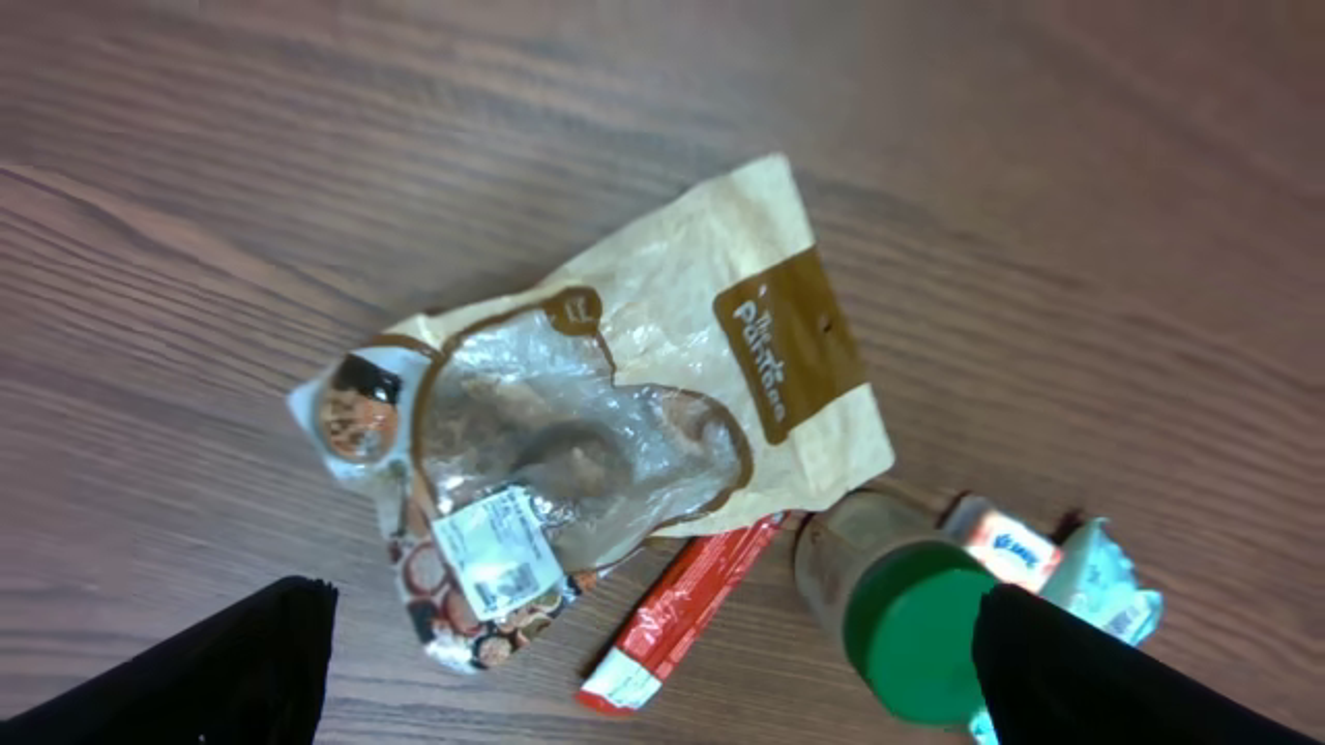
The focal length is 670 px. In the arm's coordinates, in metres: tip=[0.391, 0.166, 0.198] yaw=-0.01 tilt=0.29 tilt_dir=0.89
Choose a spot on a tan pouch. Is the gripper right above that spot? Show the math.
Tan pouch: pixel (620, 448)
Where the gripper would land: (576, 364)
Gap right in the picture ≈ 0.017 m
Gap up in the picture ≈ -0.037 m
Picture right, in the arm's axes = (cos(yaw), sin(yaw)) = (cos(-0.01), sin(-0.01)) = (1.000, -0.010)
Picture up, in the arm's axes = (-sin(yaw), cos(yaw)) = (0.010, 1.000)
Move = gap right * picture right + gap up * picture up = 0.017 * (1.000, -0.010) + (-0.037) * (0.010, 1.000) = (0.017, -0.037) m
Goal = tip + move = (0.391, 0.166) + (0.017, -0.037) = (0.408, 0.129) m
Distance to move = sqrt(0.017^2 + (-0.037)^2) = 0.041 m
Lined up (within 0.02 m)? 0.041 >= 0.02, so no
